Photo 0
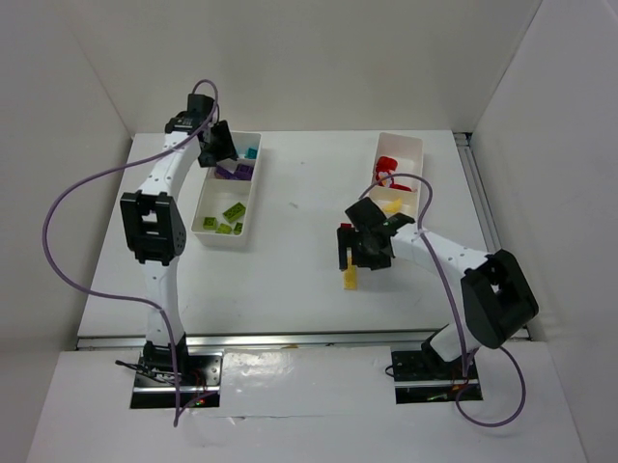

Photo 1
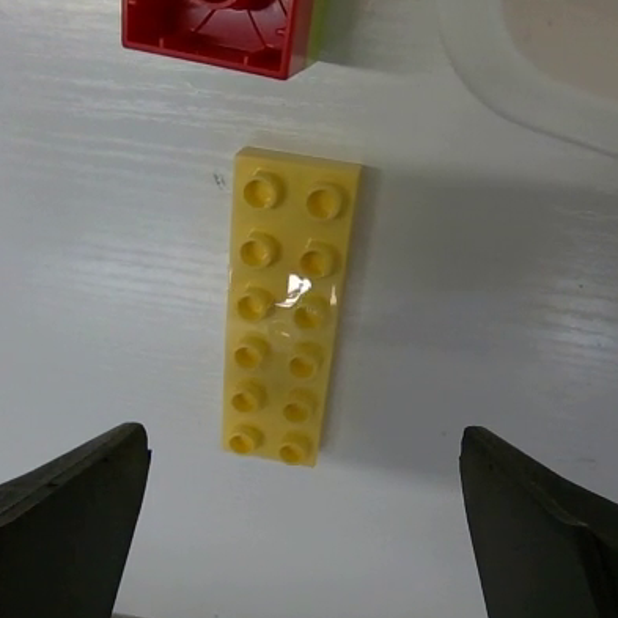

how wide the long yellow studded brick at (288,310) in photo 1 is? About 0.030 m
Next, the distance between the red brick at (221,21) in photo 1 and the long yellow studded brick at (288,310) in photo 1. About 0.076 m
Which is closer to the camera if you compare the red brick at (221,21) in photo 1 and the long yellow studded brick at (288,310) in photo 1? The red brick
